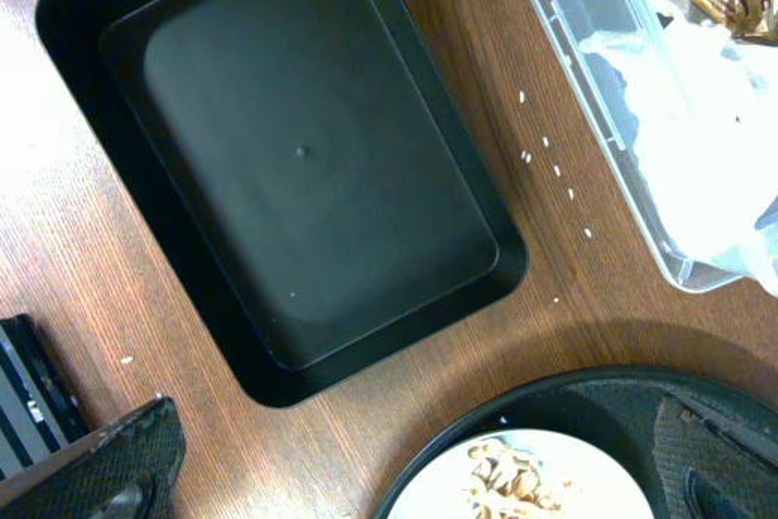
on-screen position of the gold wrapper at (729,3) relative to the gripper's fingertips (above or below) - Above
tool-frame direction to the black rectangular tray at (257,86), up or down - Up
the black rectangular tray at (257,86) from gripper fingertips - 27.4cm
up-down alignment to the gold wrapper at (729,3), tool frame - Up by 7.8cm
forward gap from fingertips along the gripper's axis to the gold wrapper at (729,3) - 25.5cm
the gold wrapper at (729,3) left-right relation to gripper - Right
